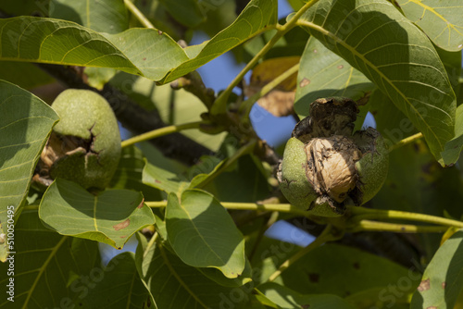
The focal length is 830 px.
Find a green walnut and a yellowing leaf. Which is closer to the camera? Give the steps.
Green walnut: at (331, 160), depth ≈ 34.0 cm
Yellowing leaf: at (281, 92), depth ≈ 48.7 cm
Compare the depths: 34.0 < 48.7
Closer: green walnut
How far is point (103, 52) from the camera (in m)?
0.345
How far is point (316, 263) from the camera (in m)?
0.467
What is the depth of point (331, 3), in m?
0.364
